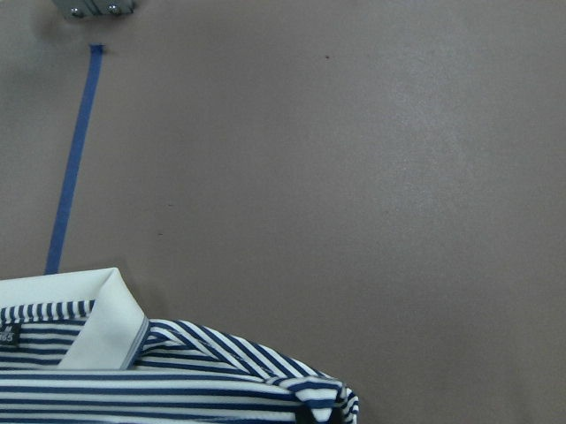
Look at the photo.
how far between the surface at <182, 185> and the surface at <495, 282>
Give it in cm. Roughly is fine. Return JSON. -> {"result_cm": 21}
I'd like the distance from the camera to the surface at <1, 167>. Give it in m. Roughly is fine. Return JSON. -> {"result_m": 0.30}
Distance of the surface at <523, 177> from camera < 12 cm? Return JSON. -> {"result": false}
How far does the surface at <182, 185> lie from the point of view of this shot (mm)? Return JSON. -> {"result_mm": 284}
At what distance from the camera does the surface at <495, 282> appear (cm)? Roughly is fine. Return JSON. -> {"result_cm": 24}
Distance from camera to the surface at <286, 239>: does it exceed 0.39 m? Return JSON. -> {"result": false}
